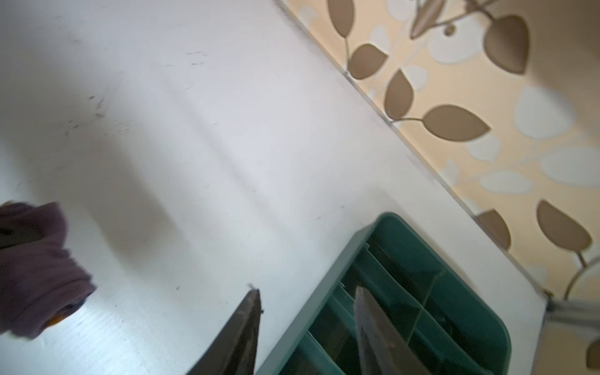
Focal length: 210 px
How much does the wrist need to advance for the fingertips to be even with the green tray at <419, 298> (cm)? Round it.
13 centimeters
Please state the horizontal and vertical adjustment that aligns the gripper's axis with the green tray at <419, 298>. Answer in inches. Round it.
right 6 inches, down 7 inches
